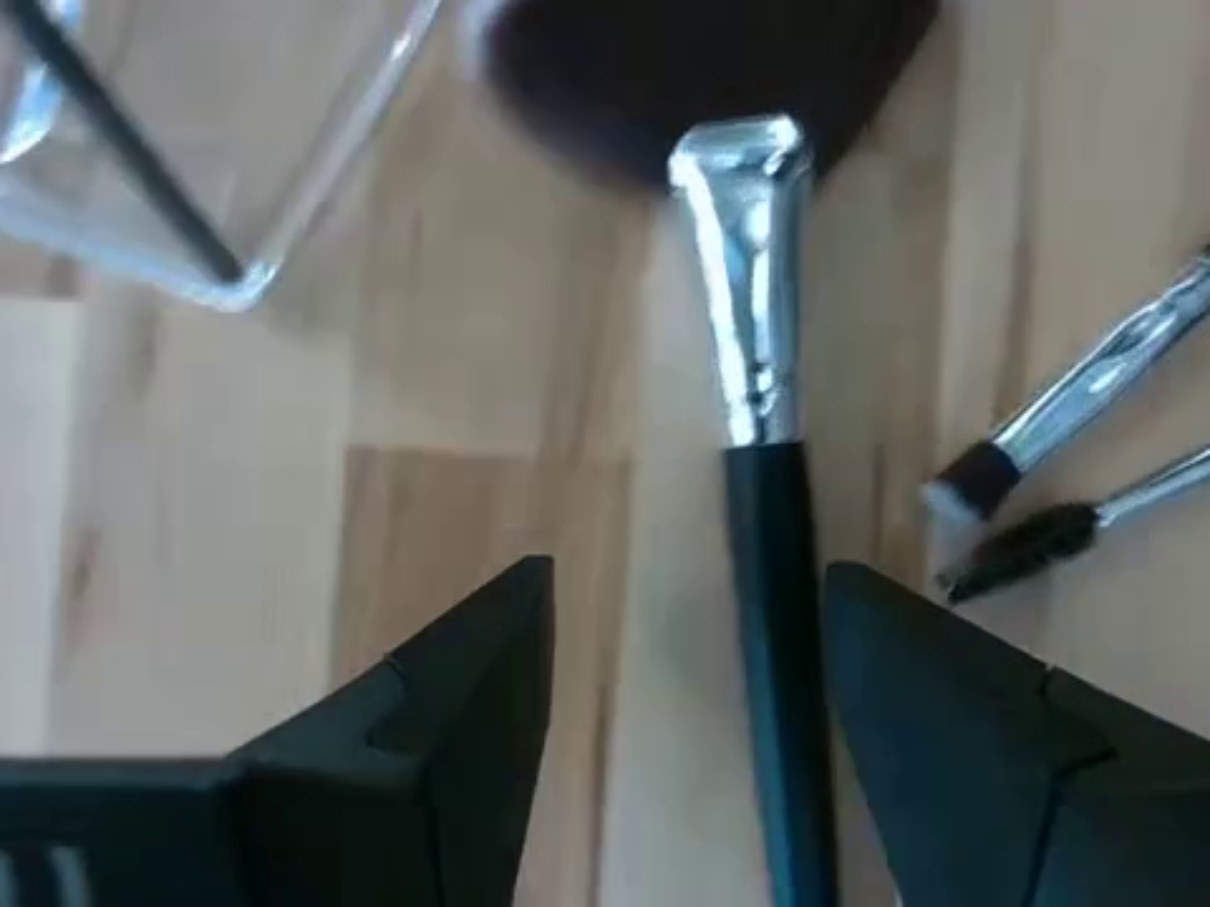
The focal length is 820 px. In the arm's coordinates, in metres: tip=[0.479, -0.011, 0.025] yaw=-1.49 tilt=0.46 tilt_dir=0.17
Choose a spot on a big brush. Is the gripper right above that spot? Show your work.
Big brush: at (757, 505)
Going straight down, the gripper lands at: (702, 598)
Error right in the picture ≈ 0.008 m
Error up in the picture ≈ 0.013 m
Picture right, in the arm's axes = (cos(yaw), sin(yaw)) = (cos(-1.49), sin(-1.49)) = (0.081, -0.997)
Picture up, in the arm's axes = (-sin(yaw), cos(yaw)) = (0.997, 0.081)
Move = error right × picture right + error up × picture up = 0.008 × (0.081, -0.997) + 0.013 × (0.997, 0.081) = (0.014, -0.007) m
Target = tip + move = (0.479, -0.011) + (0.014, -0.007) = (0.493, -0.018) m
Length of the move = √(0.014² + (-0.007)²) = 0.016 m
Lined up (within 0.02 m)? 0.016 < 0.02, so yes
